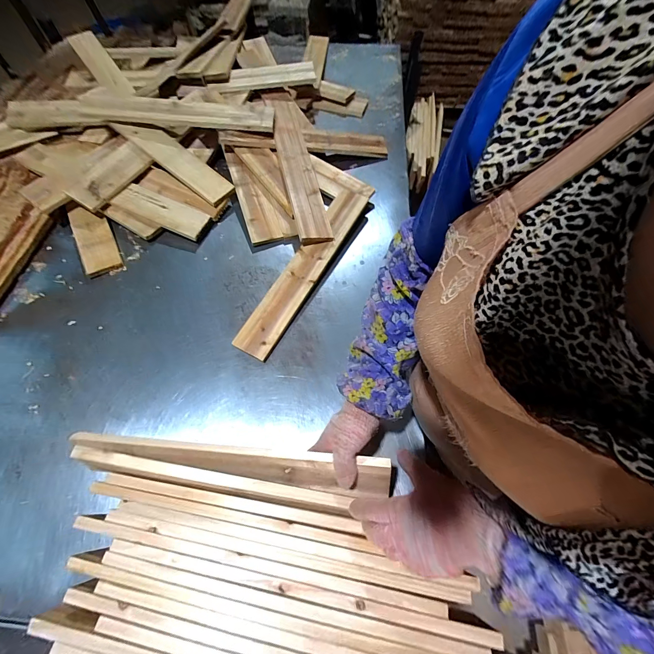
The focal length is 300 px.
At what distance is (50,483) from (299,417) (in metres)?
0.420

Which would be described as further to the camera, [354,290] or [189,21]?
[189,21]

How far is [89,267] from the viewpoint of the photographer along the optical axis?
0.691 m

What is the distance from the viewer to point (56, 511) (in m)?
0.473

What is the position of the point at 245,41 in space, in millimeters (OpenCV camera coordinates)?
(-288, -1013, 1057)

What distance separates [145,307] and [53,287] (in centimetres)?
22.4

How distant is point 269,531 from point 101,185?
84.9 centimetres

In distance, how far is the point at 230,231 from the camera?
766 millimetres

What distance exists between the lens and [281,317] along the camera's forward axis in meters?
0.635

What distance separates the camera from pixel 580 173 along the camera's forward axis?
0.528ft

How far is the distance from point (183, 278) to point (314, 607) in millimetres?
650

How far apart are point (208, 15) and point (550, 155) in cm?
171.6

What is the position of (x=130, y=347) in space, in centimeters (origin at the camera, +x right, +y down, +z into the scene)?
(-40.5, 4.3, 61.6)

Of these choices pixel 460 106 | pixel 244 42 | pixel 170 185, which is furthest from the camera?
pixel 460 106

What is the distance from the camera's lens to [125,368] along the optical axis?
59.7 centimetres

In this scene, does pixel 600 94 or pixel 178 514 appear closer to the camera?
pixel 600 94

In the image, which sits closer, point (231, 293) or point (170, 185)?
point (231, 293)

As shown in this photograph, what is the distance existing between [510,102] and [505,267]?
9.6cm

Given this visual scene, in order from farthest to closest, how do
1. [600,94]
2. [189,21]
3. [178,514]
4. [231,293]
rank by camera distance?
1. [189,21]
2. [231,293]
3. [178,514]
4. [600,94]

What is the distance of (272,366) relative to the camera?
598 mm

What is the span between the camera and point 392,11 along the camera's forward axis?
1.373 meters

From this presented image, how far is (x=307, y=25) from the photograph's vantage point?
3.844 feet

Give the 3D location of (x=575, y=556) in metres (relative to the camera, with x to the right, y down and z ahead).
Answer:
(0.160, 0.148, 0.192)
